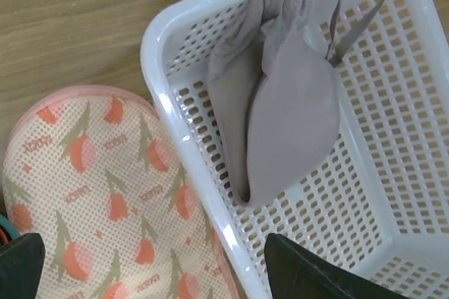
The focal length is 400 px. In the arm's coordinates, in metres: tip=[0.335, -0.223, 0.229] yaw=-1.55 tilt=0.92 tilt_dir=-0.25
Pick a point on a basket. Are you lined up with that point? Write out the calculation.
Basket: at (394, 207)
Where the gripper would land, going straight down: (87, 214)
Offset right in the picture: about 0.337 m
Offset up in the picture: about -0.002 m
Picture right, in the arm's axes = (cos(yaw), sin(yaw)) = (cos(-1.55), sin(-1.55)) = (0.021, -1.000)
Picture up, in the arm's axes = (-sin(yaw), cos(yaw)) = (1.000, 0.021)
Move = offset right * picture right + offset up * picture up = 0.337 * (0.021, -1.000) + (-0.002) * (1.000, 0.021) = (0.005, -0.337) m
Target = tip + move = (0.335, -0.223) + (0.005, -0.337) = (0.340, -0.560) m
Distance to move = sqrt(0.005^2 + (-0.337)^2) = 0.337 m
Lined up (within 0.02 m)? 0.337 >= 0.02, so no
